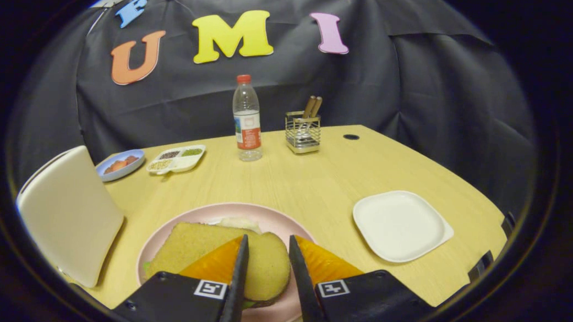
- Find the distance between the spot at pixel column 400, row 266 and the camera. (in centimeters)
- around 13.4 cm
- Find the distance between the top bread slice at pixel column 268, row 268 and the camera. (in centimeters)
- around 11.0 cm
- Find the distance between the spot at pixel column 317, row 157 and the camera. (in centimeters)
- around 45.8 cm
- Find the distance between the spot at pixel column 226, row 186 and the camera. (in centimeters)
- around 32.7 cm
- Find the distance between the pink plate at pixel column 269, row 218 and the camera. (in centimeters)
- around 22.0 cm
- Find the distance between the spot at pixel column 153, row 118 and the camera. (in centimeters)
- around 60.6 cm
